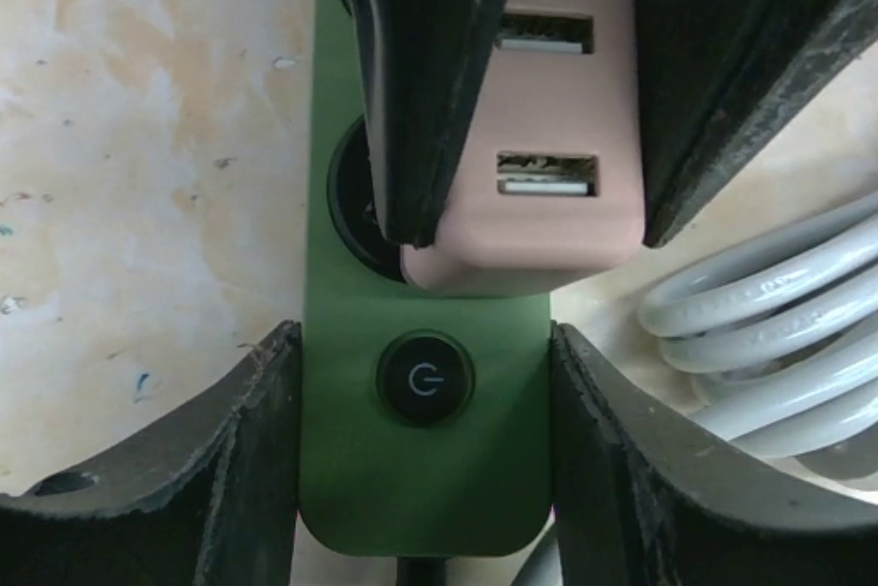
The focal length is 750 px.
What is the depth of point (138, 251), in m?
0.169
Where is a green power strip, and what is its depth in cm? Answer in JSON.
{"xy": [423, 485], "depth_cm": 12.7}
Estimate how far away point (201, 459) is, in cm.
8.2
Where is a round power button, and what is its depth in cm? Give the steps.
Position in the image: (423, 360)
Endpoints: (383, 398), (466, 356)
Apparent span = sqrt((466 - 383)**2 + (398 - 356)**2) = 93 px
Physical span ~ 1.6 cm
Distance = focal length * physical span / apparent span = 750 * 1.6 / 93 = 12.9 cm
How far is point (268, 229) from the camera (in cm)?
17.3
